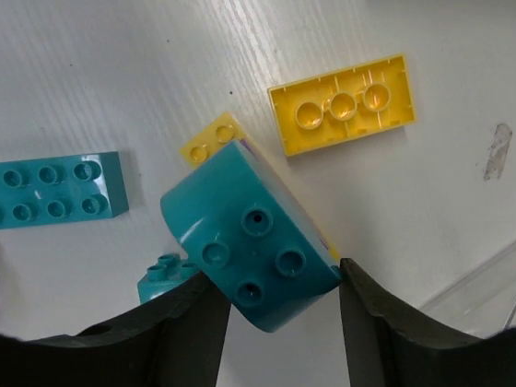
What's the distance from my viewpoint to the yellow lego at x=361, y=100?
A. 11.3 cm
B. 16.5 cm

B

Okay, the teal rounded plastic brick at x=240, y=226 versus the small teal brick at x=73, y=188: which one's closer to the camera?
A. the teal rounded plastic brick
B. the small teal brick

A

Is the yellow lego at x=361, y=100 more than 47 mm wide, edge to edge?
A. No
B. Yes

A

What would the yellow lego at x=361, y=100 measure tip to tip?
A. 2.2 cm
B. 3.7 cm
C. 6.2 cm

C

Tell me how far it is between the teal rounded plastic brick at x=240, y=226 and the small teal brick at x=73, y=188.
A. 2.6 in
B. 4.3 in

B

